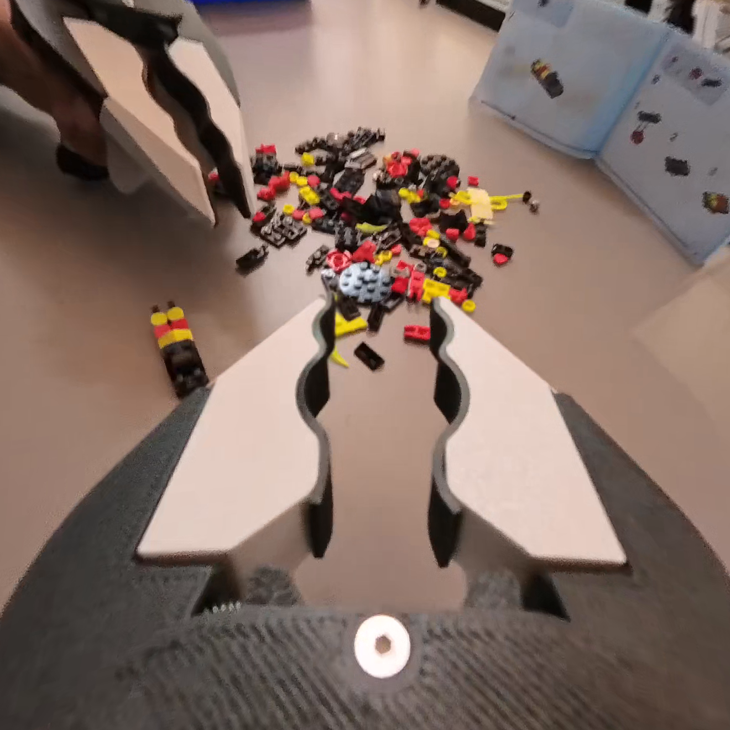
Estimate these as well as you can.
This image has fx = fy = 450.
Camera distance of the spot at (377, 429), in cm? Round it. Looks like 22 cm.
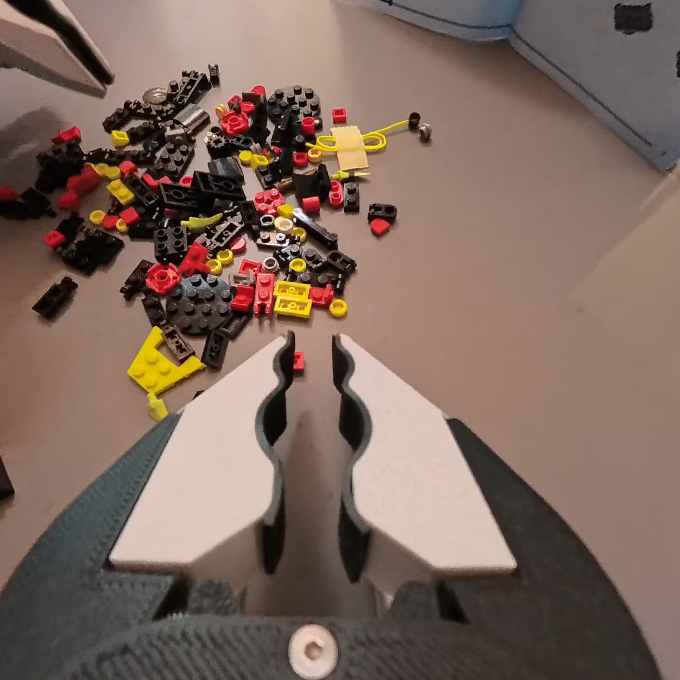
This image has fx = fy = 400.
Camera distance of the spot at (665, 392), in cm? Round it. Looks like 17 cm.
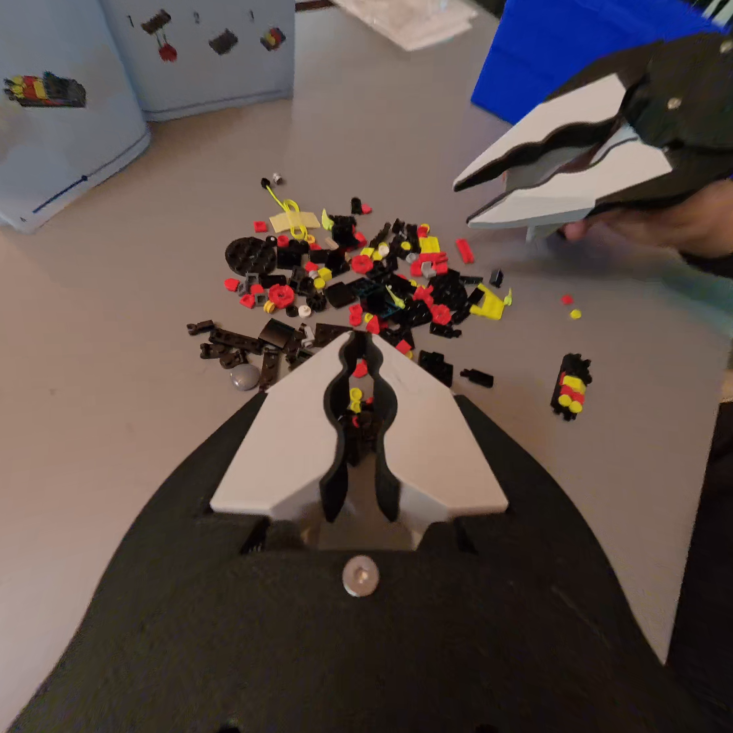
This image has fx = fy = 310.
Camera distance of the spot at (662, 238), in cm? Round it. Looks like 22 cm.
